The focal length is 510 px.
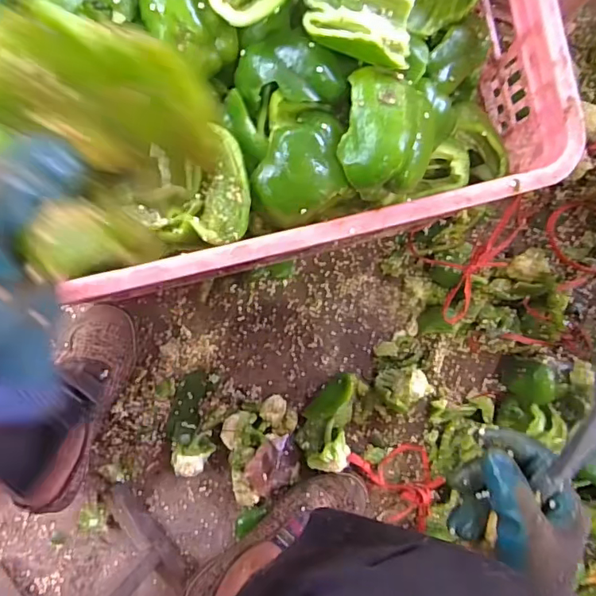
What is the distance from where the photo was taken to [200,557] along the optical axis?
660 millimetres

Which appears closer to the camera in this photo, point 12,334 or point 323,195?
point 12,334

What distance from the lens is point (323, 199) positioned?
381 mm

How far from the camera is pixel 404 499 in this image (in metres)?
0.67

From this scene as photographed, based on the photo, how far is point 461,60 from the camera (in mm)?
450

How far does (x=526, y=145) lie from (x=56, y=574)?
28.96 inches

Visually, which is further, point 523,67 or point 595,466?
point 595,466

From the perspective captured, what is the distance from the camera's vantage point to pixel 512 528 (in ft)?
1.15

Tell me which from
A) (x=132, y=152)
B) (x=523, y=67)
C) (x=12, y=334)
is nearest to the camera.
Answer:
(x=12, y=334)

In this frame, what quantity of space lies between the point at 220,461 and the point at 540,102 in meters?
0.54

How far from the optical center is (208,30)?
378mm

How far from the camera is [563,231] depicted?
717mm

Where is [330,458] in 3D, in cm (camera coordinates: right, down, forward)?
(4.1, 20.0, 63.7)

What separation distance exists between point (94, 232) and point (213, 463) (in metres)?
0.49

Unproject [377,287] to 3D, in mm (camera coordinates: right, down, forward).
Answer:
(108, -15, 690)

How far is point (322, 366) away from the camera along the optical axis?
68.2 cm

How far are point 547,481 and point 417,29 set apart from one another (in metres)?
0.38

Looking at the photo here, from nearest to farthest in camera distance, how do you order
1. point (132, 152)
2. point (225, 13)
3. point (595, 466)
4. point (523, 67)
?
point (132, 152)
point (225, 13)
point (523, 67)
point (595, 466)

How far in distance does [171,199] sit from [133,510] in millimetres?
434

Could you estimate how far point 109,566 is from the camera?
65.2 cm

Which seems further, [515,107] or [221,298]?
[221,298]

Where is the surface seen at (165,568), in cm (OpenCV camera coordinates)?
(-16.4, 33.6, 63.3)

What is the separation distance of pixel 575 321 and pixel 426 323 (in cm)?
20.8
